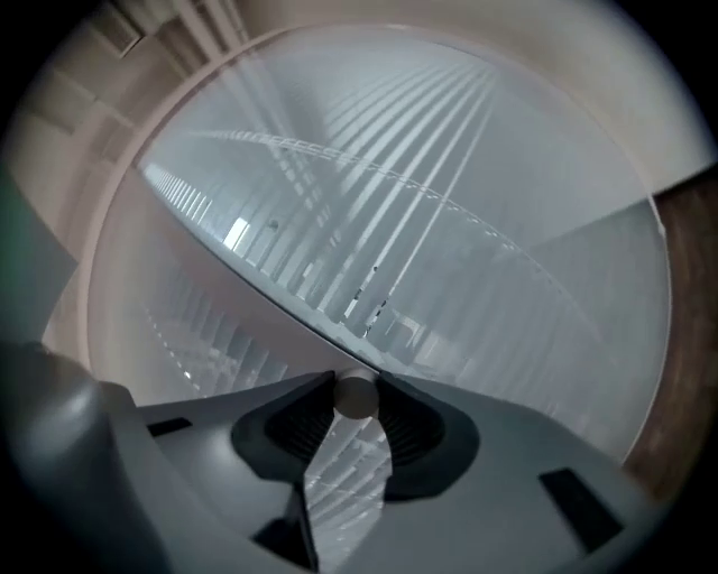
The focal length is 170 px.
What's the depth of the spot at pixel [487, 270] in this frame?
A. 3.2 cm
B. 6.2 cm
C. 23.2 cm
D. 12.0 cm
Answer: D
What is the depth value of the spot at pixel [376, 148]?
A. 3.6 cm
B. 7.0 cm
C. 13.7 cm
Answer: C
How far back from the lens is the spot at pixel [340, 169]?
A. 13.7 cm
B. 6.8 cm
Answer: A
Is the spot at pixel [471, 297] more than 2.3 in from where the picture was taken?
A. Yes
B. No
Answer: A
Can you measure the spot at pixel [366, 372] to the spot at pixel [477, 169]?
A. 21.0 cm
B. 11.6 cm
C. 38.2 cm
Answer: A
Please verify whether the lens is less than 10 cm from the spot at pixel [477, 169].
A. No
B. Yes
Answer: A
